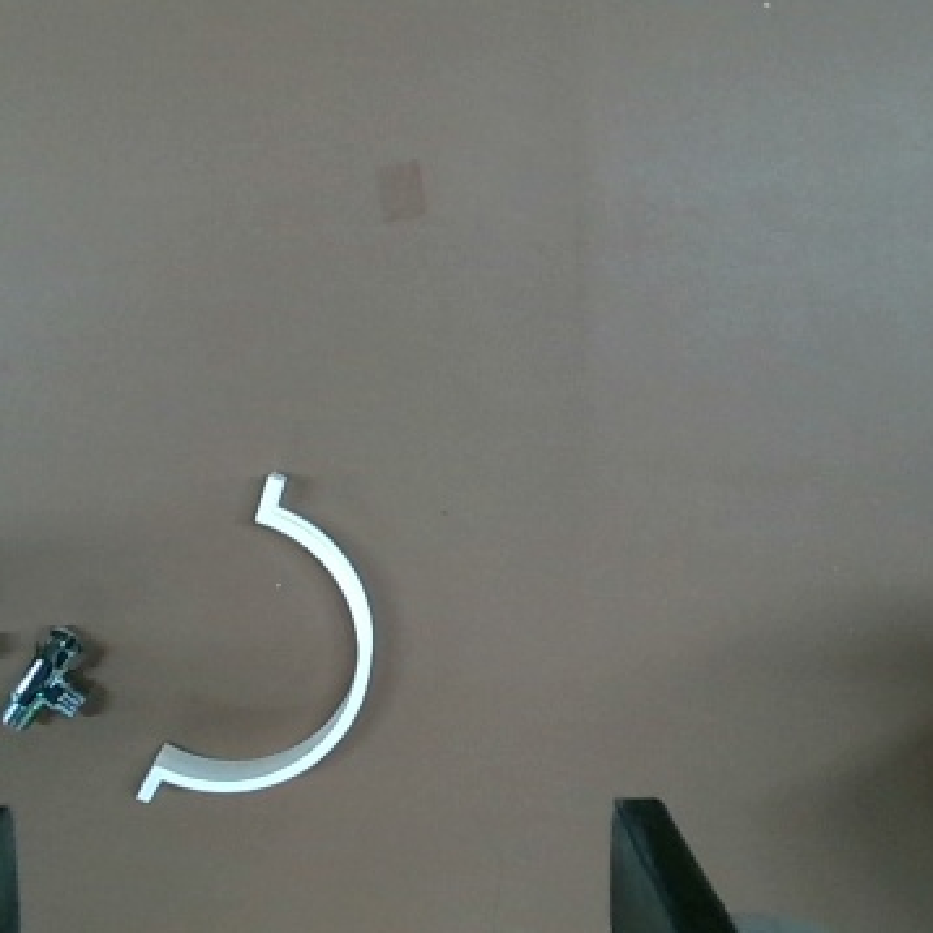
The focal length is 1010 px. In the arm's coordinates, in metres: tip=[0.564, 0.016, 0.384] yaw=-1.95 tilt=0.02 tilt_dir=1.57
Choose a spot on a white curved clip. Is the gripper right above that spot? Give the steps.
White curved clip: at (181, 770)
Going straight down, the gripper lands at: (381, 488)
Gap right in the picture ≈ -0.113 m
Gap up in the picture ≈ -0.153 m
Picture right, in the arm's axes = (cos(yaw), sin(yaw)) = (cos(-1.95), sin(-1.95)) = (-0.370, -0.929)
Picture up, in the arm's axes = (-sin(yaw), cos(yaw)) = (0.929, -0.370)
Move = gap right × picture right + gap up × picture up = -0.113 × (-0.370, -0.929) + (-0.153) × (0.929, -0.370) = (-0.100, 0.162) m
New position = tip + move = (0.564, 0.016) + (-0.100, 0.162) = (0.464, 0.178) m
Length of the move = √((-0.100)² + 0.162²) = 0.190 m
Lined up (within 0.02 m)? 0.190 ≥ 0.02, so no
